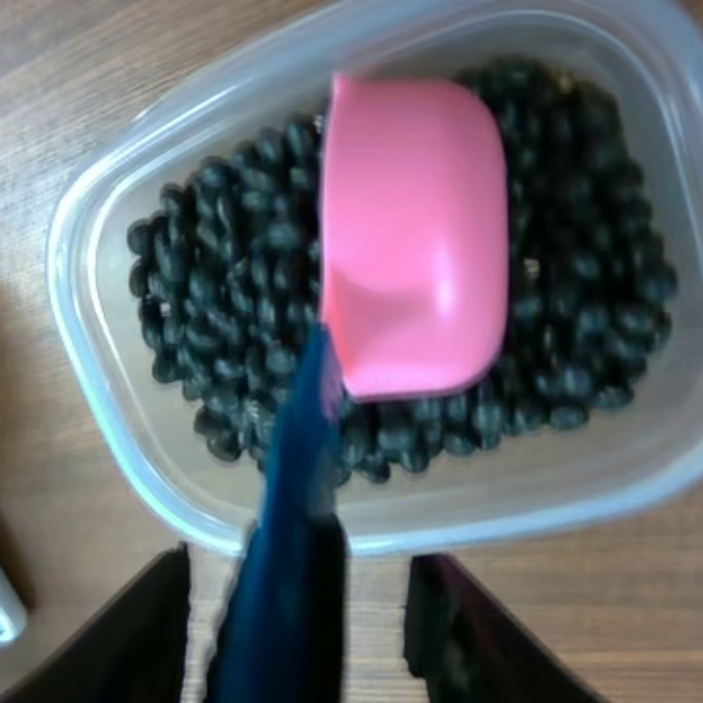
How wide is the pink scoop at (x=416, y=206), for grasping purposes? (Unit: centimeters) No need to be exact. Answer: about 4 centimeters
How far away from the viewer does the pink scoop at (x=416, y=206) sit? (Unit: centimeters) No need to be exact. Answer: about 12 centimeters
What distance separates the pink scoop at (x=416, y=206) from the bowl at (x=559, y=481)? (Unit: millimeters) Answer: about 71 millimeters
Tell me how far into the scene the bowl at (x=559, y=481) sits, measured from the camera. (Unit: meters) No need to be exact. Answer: about 0.14 meters
